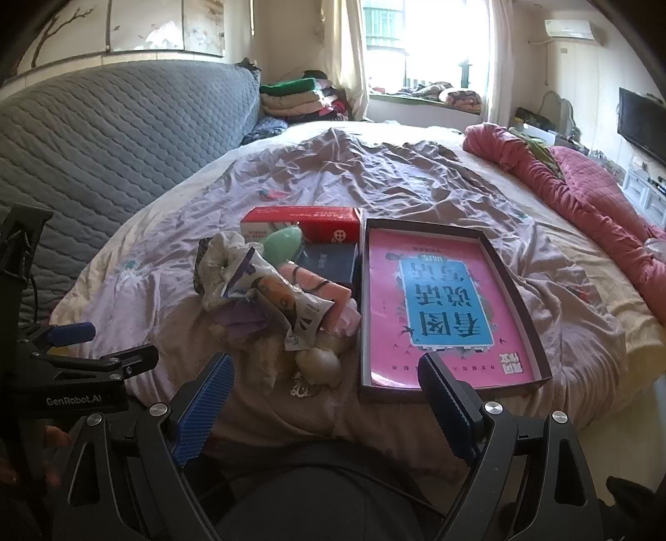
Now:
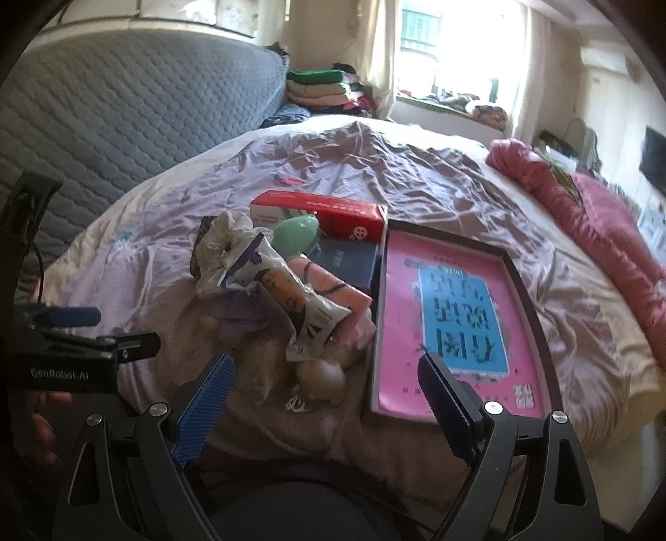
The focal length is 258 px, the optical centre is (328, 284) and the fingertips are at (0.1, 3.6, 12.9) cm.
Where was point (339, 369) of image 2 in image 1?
[332, 355]
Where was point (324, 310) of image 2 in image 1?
[311, 304]
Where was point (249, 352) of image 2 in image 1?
[254, 350]
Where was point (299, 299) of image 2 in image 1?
[290, 298]
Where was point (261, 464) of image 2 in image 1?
[278, 449]
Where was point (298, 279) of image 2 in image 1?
[287, 282]
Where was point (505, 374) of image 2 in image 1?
[490, 345]
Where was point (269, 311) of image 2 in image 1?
[267, 312]
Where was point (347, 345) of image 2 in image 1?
[336, 332]
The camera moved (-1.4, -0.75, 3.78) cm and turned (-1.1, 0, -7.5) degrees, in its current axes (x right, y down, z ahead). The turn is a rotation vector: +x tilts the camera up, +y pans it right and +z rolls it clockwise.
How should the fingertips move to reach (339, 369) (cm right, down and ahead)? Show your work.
In image 1: (332, 355)
Lens distortion: too large to triangulate
Estimated depth ≈ 21.3 cm
Right of the camera ≈ 0.9 cm
Down from the camera ≈ 7.3 cm
From the fingertips = (right, down, depth) - fingertips = (0.9, 7.3, 21.3) - (0.1, 3.6, 12.9) = (0.8, 3.7, 8.4) cm
Between the fingers? no
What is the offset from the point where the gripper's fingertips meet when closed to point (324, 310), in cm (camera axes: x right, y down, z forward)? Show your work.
In image 1: (311, 304)
Lens distortion: small
Without the rotation = (311, 304) rotated by (1.1, 0, 7.5) degrees = (309, 297)
Disparity in x = 309 - 324 = -15 px
Pixels from centre = 309 - 328 = -19 px
Depth = (focal length * move right - pixels from centre * move ahead) / disparity = (258 * (-1.4) - (-19) * 3.78) / (-15) = (-361.2 - (-71.82)) / (-15) = -289.38 / (-15) = 19.3 cm
Right of the camera = (x - centre x) * depth / focal length = (324 - 328) * 19.3 / 258 = -0.3 cm
Down from the camera = (y - centre y) * depth / focal length = (310 - 284) * 19.3 / 258 = 1.9 cm
From the fingertips = (right, down, depth) - fingertips = (-0.3, 1.9, 19.3) - (0.1, 3.6, 12.9) = (-0.4, -1.7, 6.4) cm
Between the fingers? no
